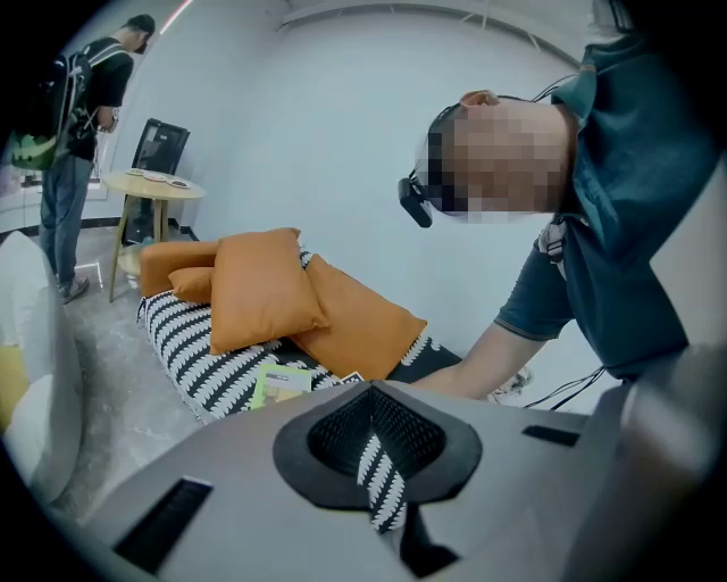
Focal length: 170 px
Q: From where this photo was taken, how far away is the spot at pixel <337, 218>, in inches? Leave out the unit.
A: 32.3
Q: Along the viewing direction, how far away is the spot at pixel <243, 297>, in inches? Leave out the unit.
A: 20.0
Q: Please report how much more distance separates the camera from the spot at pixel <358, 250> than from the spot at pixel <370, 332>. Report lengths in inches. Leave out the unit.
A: 8.2
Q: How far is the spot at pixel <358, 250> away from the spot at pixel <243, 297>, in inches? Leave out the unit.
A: 21.0
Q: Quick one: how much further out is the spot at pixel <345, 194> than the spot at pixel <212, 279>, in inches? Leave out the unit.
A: 10.3
